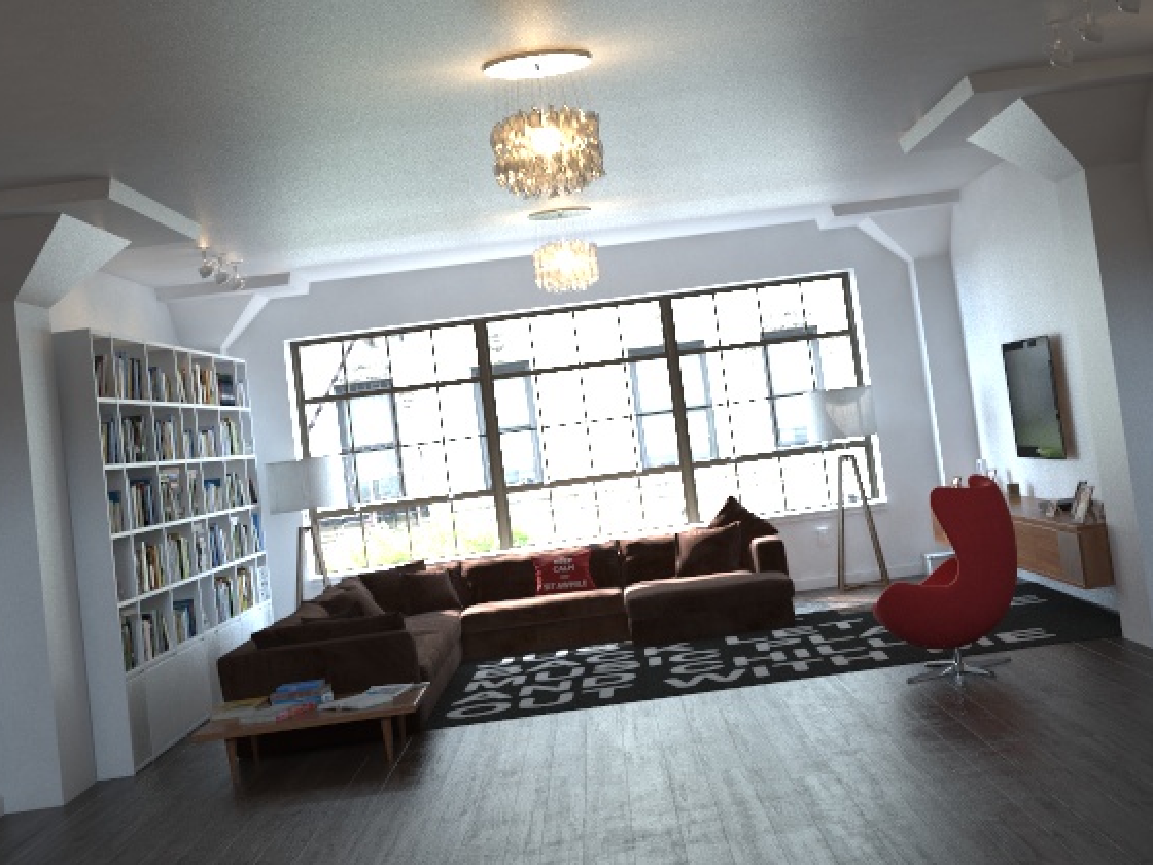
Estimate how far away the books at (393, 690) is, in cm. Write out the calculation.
Endpoints: (364, 691), (426, 687)
True size: about 33.1 cm
Size in the image = sqrt((426 - 364)^2 + (691 - 687)^2) = 62 px
Focal length: about 1830 px
Depth = focal length * true size / size in the image = 1830 * 33.1 / 62 = 977.0 cm
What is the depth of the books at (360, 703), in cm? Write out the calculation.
Endpoints: (317, 709), (393, 696)
True size: about 39.2 cm
Size in the image = sqrt((393 - 317)^2 + (709 - 696)^2) = 77 px
Depth = focal length * true size / size in the image = 1830 * 39.2 / 77 = 931.6 cm
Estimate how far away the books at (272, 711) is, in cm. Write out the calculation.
Endpoints: (238, 720), (315, 706)
True size: about 40.2 cm
Size in the image = sqrt((315 - 238)^2 + (720 - 706)^2) = 78 px
Depth = focal length * true size / size in the image = 1830 * 40.2 / 78 = 943.2 cm
